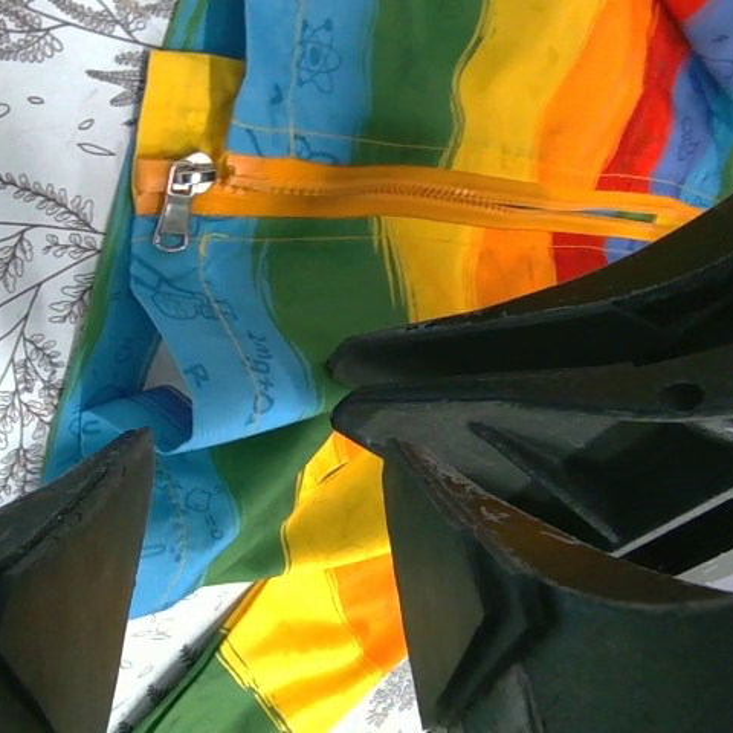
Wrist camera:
Input: Is the metal zipper slider at x=194, y=171 on the left or right of the gripper as seen in the photo?
Options: right | left
Output: left
Input: If the gripper moves 13 cm in the direction it points, is it still short of the metal zipper slider at x=194, y=171, or not?
Options: No | Yes
Output: No
